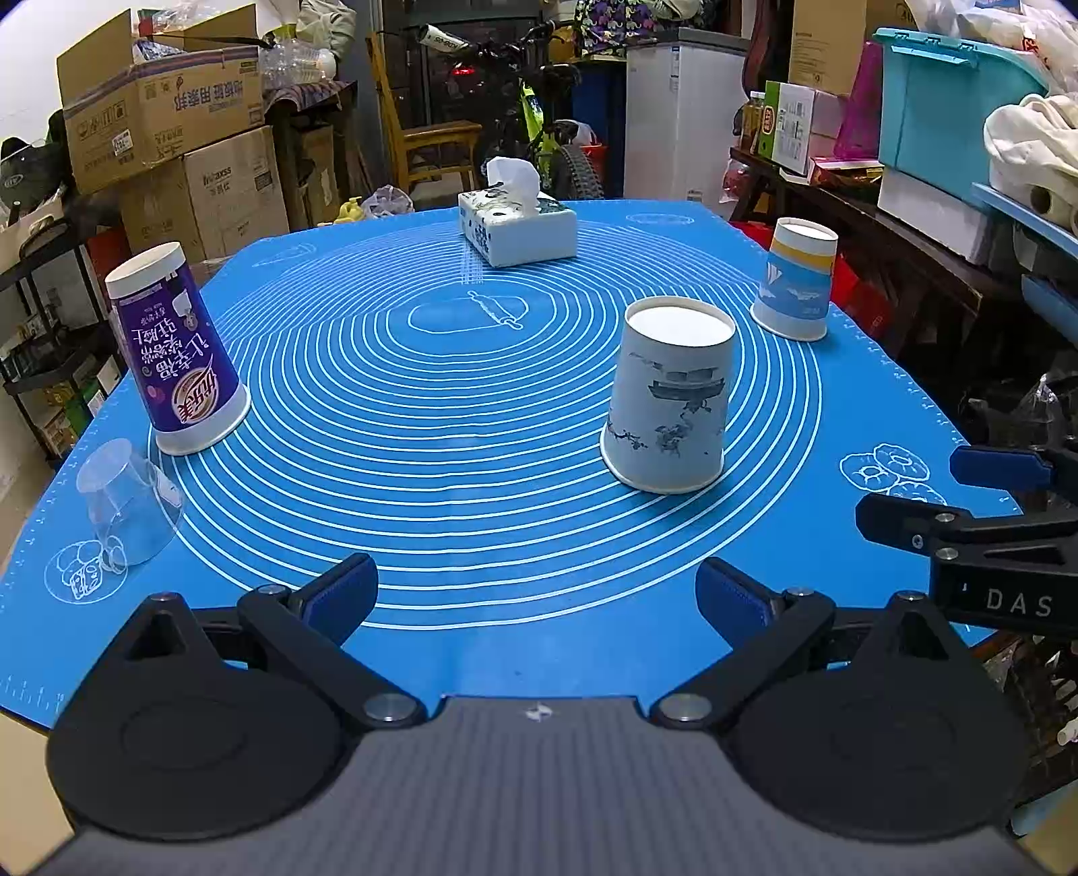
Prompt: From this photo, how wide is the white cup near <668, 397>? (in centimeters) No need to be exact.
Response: roughly 5 centimeters

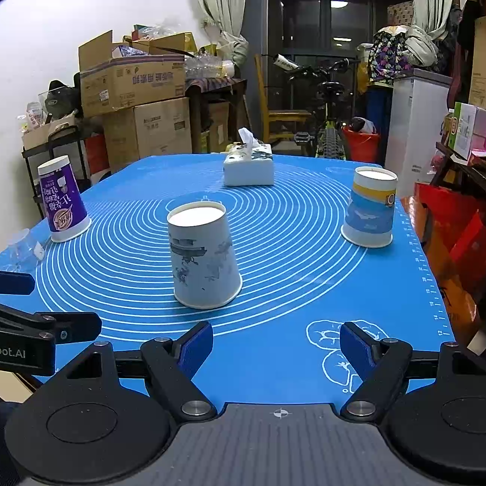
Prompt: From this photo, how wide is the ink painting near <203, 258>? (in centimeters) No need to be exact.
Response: roughly 6 centimeters

